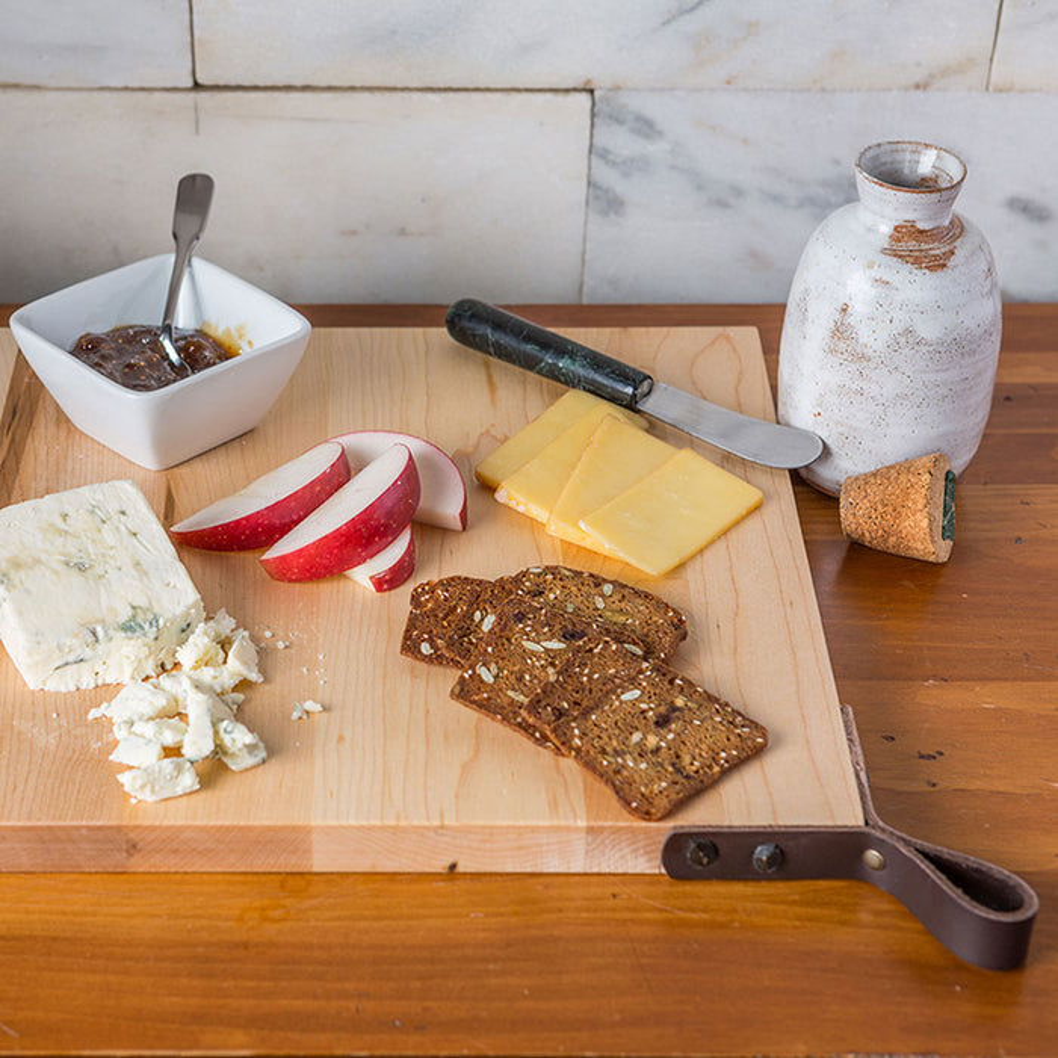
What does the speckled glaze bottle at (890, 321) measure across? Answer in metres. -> 0.076 metres
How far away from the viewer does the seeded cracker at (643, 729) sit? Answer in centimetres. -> 64.5 centimetres
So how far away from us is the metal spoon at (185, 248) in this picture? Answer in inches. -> 30.8 inches
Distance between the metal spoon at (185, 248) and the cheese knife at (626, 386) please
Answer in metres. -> 0.179 metres
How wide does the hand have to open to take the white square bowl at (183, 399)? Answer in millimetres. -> 102 millimetres
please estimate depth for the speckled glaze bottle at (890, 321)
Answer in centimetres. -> 71.5 centimetres
